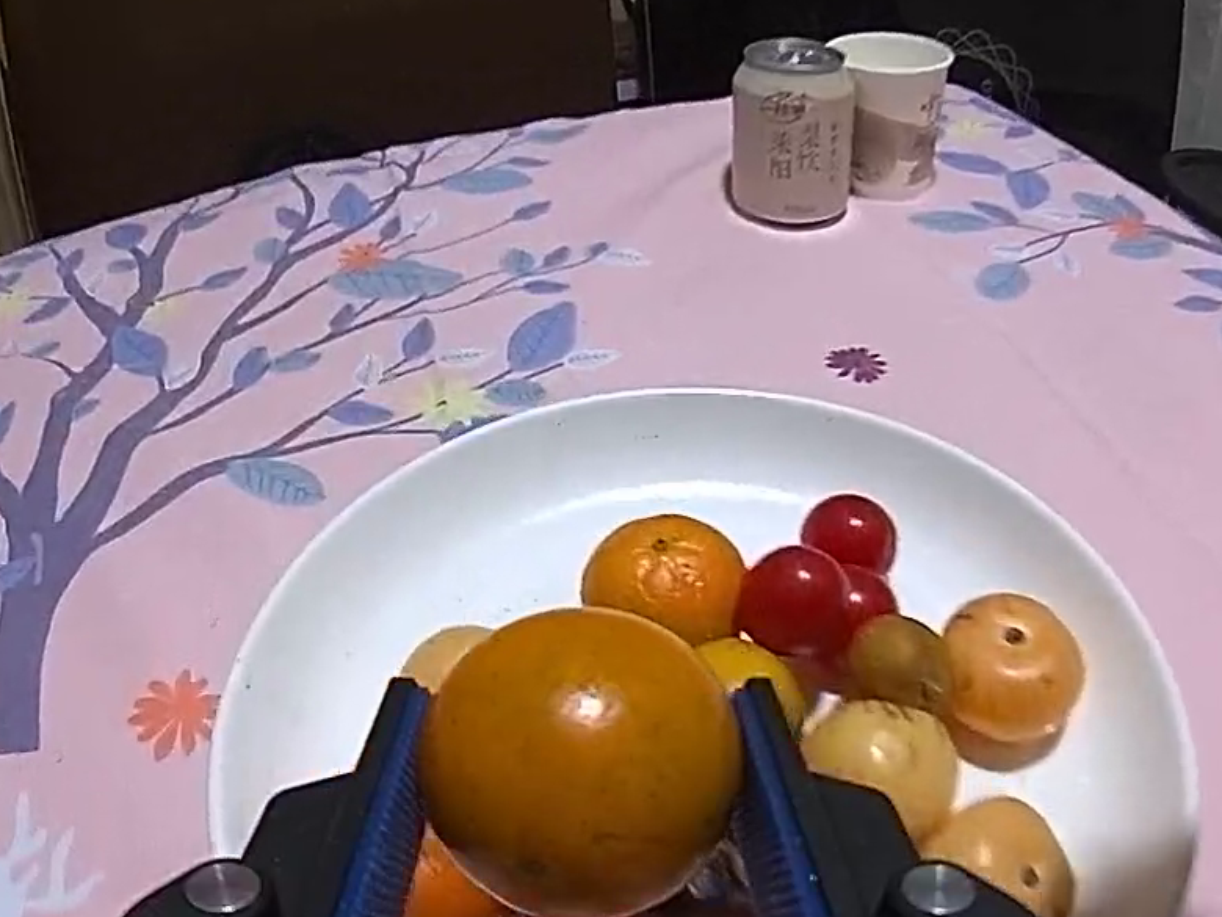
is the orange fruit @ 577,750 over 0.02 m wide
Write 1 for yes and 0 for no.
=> 1
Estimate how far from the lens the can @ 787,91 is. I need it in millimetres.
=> Approximately 452 mm.
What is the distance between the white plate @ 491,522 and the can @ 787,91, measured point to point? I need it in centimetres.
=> ~28.5 cm
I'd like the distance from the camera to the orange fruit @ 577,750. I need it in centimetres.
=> About 9.7 cm from the camera.
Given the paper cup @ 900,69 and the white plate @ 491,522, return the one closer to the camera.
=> The white plate is nearer the lens.
